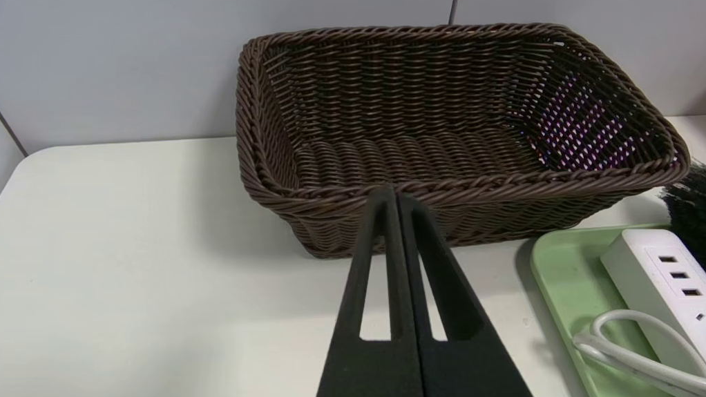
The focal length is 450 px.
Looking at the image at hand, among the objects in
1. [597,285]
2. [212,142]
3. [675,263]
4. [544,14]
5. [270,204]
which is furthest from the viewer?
[212,142]

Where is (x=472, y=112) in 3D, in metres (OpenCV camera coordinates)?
(0.118, -0.084, 0.442)

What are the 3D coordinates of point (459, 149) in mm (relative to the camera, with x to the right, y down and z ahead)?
(102, -46, 428)

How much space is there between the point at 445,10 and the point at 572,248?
0.227 meters

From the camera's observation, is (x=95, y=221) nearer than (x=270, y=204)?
No

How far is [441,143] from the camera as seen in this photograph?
0.435m

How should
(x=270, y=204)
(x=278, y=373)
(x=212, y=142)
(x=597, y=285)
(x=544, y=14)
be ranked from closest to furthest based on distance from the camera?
(x=270, y=204)
(x=278, y=373)
(x=597, y=285)
(x=544, y=14)
(x=212, y=142)

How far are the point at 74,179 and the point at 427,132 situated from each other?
33.2 centimetres

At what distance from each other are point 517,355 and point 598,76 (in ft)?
0.775

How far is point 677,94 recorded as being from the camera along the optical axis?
480 mm

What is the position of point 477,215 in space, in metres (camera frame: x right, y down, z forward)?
(0.086, 0.012, 0.308)

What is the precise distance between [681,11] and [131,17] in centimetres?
48.3

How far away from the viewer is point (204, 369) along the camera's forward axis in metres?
0.281

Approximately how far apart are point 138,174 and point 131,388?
0.680 feet

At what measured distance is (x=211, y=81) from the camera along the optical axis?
16.10 inches

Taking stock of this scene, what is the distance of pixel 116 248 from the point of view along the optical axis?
0.350 metres

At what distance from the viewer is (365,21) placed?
1.269 feet

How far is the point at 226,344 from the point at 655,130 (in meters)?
0.331

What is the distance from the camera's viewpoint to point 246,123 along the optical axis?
0.300m

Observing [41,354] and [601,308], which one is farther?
[601,308]

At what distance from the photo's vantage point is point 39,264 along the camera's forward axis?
0.337 m

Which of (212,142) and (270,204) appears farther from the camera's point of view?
(212,142)

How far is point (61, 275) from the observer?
330 millimetres
